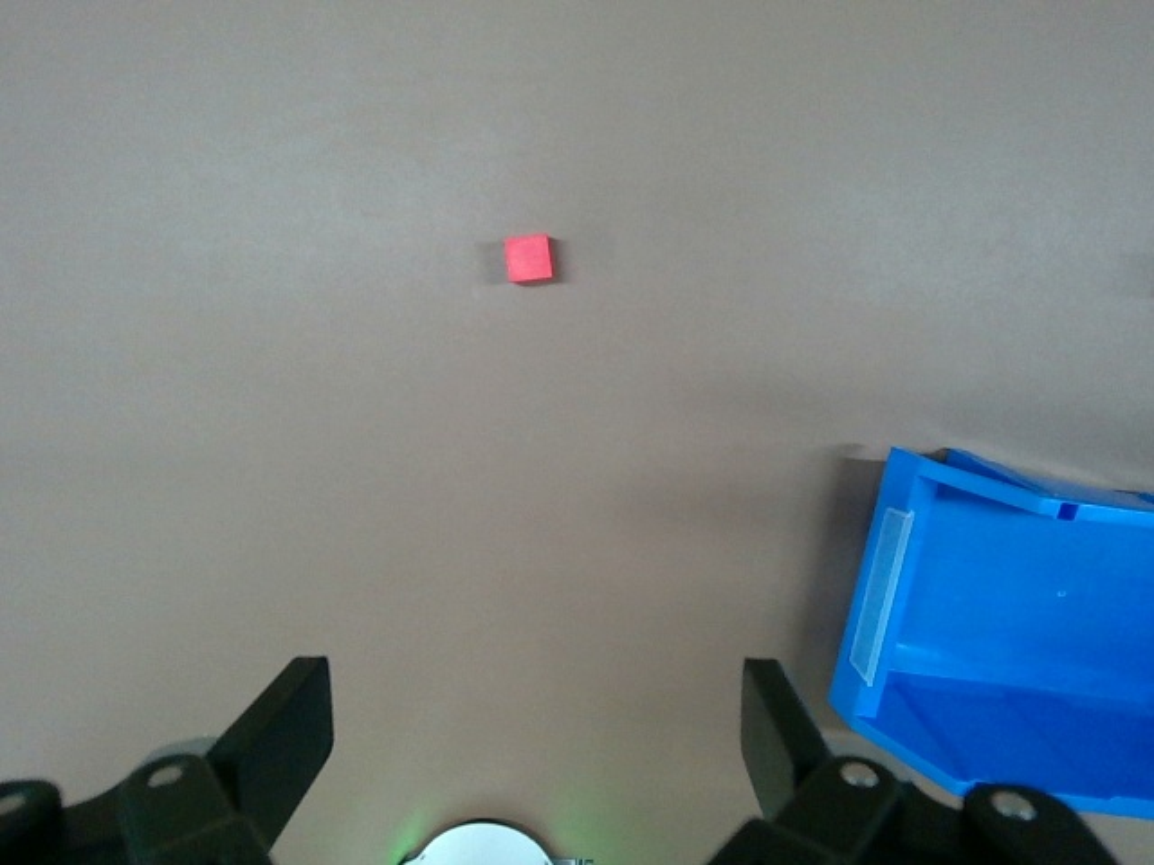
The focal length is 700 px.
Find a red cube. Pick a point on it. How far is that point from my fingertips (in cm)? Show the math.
Where the fingertips would meet: at (538, 704), depth ≈ 16.4 cm
Red cube: at (527, 253), depth ≈ 56.3 cm
Ahead = object depth − fingertip depth = 56.3 − 16.4 = 39.9 cm
Right of the fingertips ≈ -3.4 cm
Down from the fingertips ≈ -21.3 cm
Straight-line distance = √(ahead² + right² + down²) = √(39.9² + (-3.4)² + (-21.3)²) = 45.4 cm
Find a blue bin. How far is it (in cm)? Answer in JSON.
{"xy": [996, 662], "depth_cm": 66.2}
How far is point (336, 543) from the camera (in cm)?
65.0
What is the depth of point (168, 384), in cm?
62.1
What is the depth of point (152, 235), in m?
0.594
